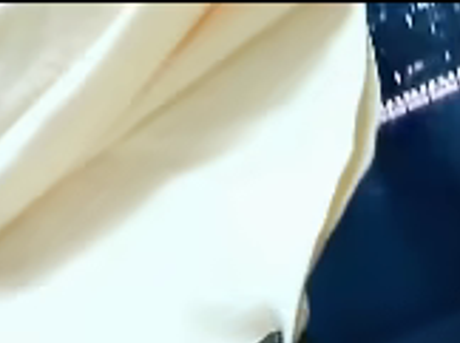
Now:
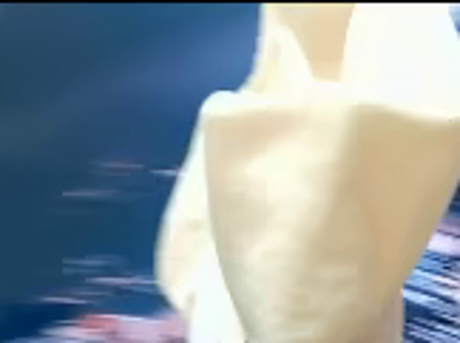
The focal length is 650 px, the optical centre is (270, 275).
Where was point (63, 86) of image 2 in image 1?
out of view
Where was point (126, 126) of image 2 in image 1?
out of view
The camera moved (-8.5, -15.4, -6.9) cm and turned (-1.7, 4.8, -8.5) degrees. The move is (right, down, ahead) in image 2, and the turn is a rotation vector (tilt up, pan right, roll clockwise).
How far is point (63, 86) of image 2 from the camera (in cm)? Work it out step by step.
Match in image 1: out of view, so can't triangulate
Depth ≈ 47.8 cm
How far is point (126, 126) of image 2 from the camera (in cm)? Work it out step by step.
Match in image 1: out of view, so can't triangulate
Depth ≈ 45.9 cm
